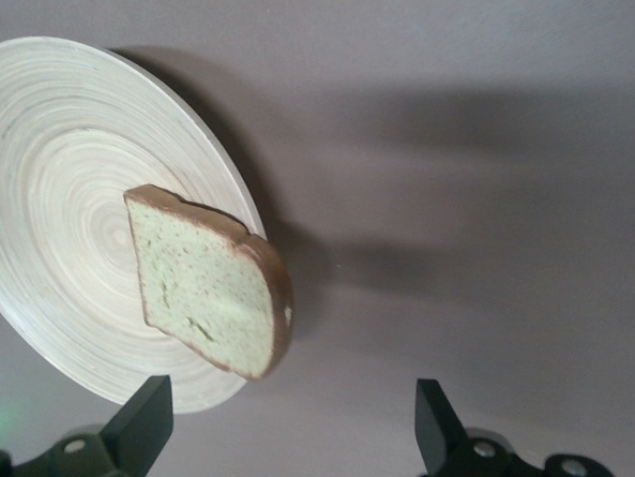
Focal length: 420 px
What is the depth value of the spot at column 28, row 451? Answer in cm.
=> Approximately 57.8 cm.
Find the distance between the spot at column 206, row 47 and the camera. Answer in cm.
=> Approximately 26.9 cm.
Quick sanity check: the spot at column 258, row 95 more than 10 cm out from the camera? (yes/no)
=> Yes.
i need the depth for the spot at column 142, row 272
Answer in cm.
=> Approximately 31.9 cm.
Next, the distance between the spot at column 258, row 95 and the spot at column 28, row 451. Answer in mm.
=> Approximately 614 mm.
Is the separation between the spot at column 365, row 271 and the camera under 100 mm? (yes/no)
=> No.
